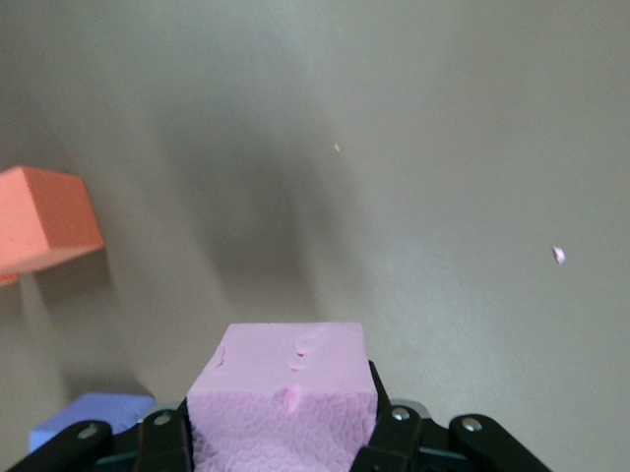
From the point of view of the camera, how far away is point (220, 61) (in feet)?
0.978

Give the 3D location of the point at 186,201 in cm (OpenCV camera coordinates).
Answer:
(-10.4, -2.9, 30.4)

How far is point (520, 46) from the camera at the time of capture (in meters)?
0.283

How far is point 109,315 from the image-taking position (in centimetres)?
31.0

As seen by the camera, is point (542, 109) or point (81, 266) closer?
point (542, 109)

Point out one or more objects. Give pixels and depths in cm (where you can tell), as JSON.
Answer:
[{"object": "loose purple block", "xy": [90, 414]}, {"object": "pink block", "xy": [286, 388], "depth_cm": 11.2}]

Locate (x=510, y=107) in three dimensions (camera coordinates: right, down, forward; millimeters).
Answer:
(145, -98, 285)

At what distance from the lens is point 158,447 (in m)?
0.094

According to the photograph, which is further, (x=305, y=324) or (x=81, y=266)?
(x=81, y=266)

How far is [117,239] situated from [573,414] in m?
0.384

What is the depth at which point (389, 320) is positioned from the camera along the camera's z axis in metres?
0.297

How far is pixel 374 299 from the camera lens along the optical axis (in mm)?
297

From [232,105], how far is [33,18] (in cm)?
17.9

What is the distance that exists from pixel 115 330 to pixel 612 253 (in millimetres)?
394

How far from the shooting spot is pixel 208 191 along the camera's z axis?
302 mm

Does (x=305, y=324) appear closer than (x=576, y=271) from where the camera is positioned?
Yes

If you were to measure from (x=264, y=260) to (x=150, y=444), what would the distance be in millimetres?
206

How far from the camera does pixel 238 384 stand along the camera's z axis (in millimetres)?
115
